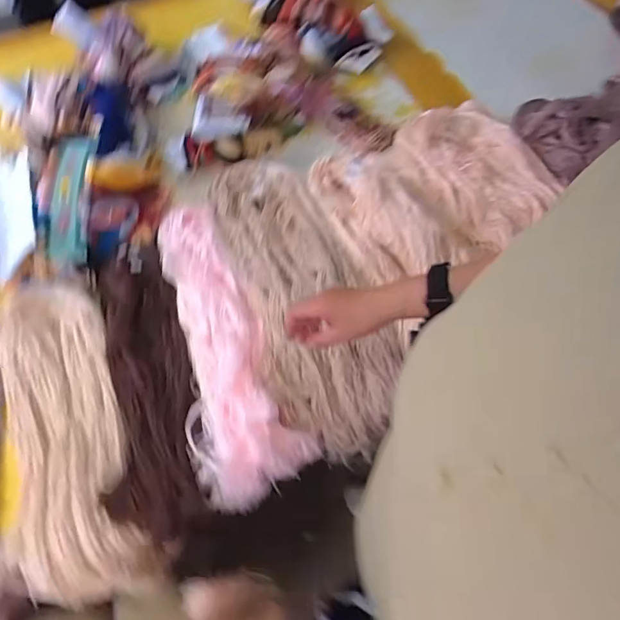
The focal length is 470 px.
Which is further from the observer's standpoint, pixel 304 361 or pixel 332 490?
pixel 332 490

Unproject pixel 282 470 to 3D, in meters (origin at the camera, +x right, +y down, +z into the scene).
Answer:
(-0.039, 0.228, 0.669)

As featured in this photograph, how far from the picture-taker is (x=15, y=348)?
76.1 centimetres

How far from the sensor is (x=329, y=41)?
3.690 feet

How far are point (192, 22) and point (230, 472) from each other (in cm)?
113.4

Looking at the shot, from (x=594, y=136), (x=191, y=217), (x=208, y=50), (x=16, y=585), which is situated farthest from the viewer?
(x=208, y=50)

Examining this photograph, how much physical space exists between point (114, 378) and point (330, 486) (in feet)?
2.431

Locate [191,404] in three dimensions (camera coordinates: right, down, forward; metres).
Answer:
(-0.173, 0.137, 0.685)

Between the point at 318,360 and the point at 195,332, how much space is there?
0.220m

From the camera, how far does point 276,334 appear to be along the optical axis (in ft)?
2.489

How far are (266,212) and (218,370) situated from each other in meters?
0.310

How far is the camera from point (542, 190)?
872 millimetres

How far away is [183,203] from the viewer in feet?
3.253

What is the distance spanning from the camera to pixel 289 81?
3.306ft

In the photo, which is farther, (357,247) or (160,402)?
(357,247)

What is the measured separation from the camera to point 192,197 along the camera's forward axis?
0.990 metres

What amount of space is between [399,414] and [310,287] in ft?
1.315

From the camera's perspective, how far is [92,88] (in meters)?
1.002

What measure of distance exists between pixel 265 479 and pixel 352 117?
0.759 metres

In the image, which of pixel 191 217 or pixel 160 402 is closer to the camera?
pixel 160 402

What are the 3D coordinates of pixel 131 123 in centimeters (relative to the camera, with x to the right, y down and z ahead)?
(-36.8, -38.6, 97.0)

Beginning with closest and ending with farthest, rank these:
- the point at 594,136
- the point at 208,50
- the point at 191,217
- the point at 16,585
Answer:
the point at 16,585 < the point at 191,217 < the point at 594,136 < the point at 208,50

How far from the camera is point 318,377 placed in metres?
0.686
